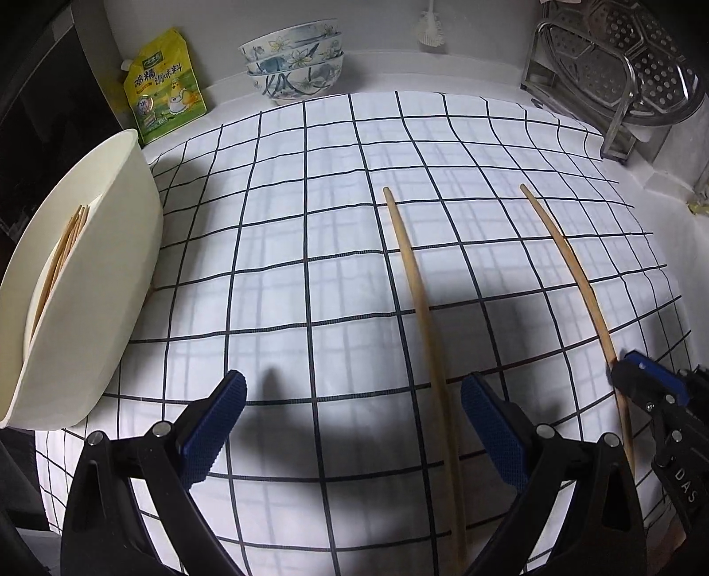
what is the distance from camera to point (x=185, y=332) minus the distance to point (x=481, y=496)
[millimetres]

Around 49mm.

what is the distance from camera to point (x=527, y=161) minus the distance to point (x=567, y=248)
[millimetres]

Around 45mm.

what is the distance from camera to point (x=385, y=102) minus the distance to the checked cloth at (x=310, y=248)
[millimetres]

Around 56mm.

